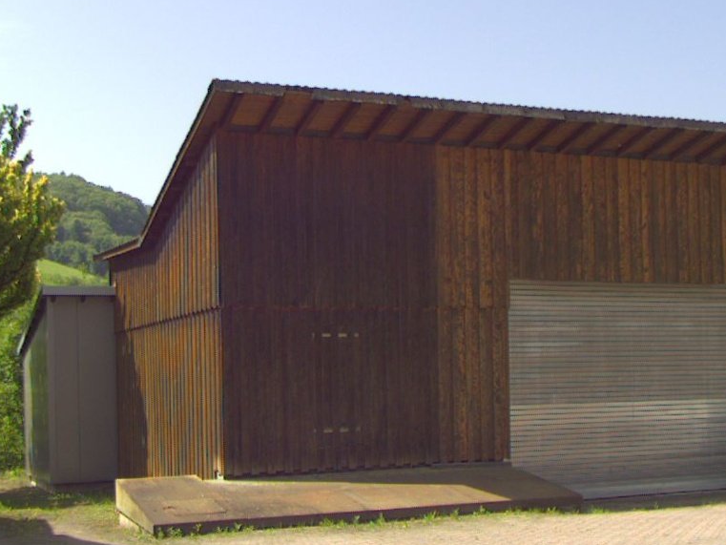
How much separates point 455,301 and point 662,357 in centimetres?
530

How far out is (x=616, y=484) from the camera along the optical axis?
1991 centimetres

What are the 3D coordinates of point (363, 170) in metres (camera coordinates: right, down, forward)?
(-0.03, -1.78, 17.57)

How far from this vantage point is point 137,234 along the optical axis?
67.4ft

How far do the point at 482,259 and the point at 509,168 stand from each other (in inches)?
71.8

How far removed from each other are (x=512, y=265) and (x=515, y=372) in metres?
2.08

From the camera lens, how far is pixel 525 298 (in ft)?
63.4

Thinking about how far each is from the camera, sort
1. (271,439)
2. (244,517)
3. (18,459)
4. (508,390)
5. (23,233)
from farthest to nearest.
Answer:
1. (18,459)
2. (23,233)
3. (508,390)
4. (271,439)
5. (244,517)

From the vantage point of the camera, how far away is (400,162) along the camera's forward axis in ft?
58.8

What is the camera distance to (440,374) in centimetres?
1801

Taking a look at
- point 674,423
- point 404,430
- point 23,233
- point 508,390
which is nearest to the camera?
point 404,430

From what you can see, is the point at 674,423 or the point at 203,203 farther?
the point at 674,423

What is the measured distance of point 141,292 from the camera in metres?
21.3

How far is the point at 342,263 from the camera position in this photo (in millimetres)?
17245

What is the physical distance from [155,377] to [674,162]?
38.7 feet

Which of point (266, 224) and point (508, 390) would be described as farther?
point (508, 390)

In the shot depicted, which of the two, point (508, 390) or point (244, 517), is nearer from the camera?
point (244, 517)

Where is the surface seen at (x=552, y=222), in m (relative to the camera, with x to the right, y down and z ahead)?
(3.71, -0.92, 19.37)

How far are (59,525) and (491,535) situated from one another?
760 cm

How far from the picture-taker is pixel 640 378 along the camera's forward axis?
20.4 m

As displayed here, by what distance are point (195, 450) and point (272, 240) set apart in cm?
407

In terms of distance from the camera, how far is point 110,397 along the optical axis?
979 inches

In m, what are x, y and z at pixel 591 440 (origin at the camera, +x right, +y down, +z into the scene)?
(4.64, 3.34, 19.74)
